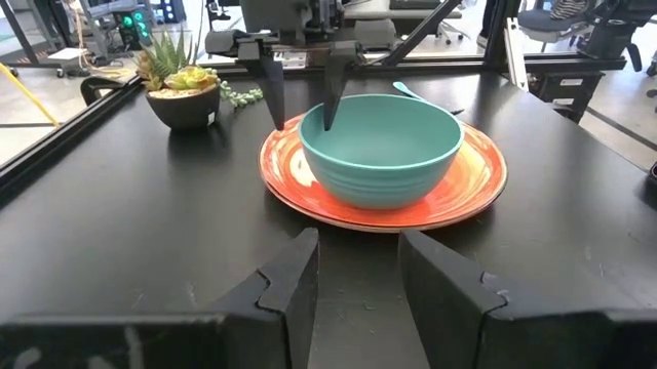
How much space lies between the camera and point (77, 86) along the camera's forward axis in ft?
10.67

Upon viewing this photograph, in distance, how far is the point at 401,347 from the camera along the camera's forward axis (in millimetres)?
213

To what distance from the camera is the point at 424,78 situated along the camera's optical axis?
66.0 centimetres

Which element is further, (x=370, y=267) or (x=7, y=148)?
(x=7, y=148)

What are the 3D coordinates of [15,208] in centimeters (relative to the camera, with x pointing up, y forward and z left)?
(-2.2, 34.4, 33.0)

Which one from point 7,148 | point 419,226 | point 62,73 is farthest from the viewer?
point 62,73

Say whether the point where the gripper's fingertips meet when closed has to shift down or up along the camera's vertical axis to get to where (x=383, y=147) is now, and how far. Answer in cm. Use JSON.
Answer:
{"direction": "up", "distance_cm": 6.4}

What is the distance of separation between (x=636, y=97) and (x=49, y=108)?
16.615ft

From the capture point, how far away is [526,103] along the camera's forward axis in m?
0.54

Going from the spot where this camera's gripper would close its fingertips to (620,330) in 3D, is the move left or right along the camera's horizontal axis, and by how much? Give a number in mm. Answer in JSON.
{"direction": "right", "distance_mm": 21}

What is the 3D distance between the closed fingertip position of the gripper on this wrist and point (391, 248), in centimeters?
18.4

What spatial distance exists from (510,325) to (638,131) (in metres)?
3.21

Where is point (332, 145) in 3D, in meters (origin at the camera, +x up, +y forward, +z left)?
(0.045, 0.351, -0.001)

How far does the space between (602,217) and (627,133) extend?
280.9 centimetres

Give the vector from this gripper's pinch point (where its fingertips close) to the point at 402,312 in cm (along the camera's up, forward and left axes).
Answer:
(-6.9, 12.5, -4.1)

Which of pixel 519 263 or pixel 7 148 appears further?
pixel 7 148

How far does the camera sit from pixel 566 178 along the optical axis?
0.36 m

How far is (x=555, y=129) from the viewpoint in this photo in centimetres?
46.5

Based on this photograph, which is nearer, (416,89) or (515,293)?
(515,293)

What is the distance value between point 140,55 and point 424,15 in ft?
2.60

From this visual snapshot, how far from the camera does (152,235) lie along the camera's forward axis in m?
0.31

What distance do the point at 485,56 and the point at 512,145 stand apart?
0.36 m

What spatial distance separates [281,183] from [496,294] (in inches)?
11.04

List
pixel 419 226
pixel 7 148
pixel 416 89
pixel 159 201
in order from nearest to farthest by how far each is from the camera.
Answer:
pixel 419 226 → pixel 159 201 → pixel 416 89 → pixel 7 148

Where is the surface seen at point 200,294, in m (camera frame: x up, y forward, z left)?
(-0.081, 0.250, 0.099)

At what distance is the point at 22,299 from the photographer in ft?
0.82

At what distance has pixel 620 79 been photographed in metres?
3.27
